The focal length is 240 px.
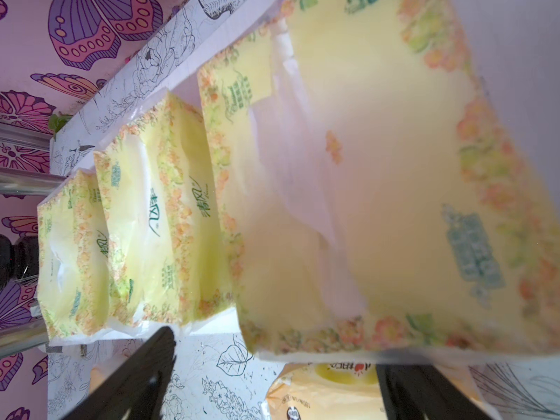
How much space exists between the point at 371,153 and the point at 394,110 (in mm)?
12

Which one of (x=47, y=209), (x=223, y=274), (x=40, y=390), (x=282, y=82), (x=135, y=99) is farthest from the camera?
(x=40, y=390)

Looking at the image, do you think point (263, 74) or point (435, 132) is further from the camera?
point (263, 74)

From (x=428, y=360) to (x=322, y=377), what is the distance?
0.345ft

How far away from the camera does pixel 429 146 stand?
2.42 inches

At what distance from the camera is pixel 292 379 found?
16.0 cm

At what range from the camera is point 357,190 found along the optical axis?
0.07 metres

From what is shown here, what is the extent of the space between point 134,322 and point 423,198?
0.16 m

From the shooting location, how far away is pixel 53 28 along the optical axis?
0.34 meters

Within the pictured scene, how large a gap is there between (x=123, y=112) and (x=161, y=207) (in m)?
0.33

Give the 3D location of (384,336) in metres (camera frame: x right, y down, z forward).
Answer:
(0.029, 0.033, 0.066)

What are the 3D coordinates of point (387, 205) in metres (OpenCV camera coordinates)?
(0.029, -0.001, 0.066)

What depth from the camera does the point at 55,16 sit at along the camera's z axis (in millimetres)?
328

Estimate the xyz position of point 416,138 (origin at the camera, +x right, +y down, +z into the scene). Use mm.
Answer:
(36, -18, 63)

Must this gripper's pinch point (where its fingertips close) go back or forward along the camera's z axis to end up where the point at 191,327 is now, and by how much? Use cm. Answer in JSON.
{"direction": "forward", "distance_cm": 2.6}

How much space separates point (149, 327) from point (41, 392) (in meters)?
0.69

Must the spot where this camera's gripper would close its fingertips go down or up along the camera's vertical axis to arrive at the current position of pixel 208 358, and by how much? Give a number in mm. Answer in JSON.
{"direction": "down", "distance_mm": 98}

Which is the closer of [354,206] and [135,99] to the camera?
[354,206]

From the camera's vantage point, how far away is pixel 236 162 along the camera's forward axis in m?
0.10

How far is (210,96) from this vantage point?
0.356ft

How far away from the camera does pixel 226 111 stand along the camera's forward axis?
0.10 metres

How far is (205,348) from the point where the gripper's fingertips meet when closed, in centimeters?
19.8

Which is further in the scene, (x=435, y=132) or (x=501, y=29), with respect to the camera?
(x=501, y=29)

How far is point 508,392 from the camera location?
0.13 m

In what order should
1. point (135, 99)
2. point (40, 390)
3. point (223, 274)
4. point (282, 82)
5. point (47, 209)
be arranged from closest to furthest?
point (282, 82), point (223, 274), point (47, 209), point (135, 99), point (40, 390)

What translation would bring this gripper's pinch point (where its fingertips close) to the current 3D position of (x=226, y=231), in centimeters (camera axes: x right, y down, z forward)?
(-2.0, -4.1, 0.0)

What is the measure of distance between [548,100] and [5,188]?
1.426 ft
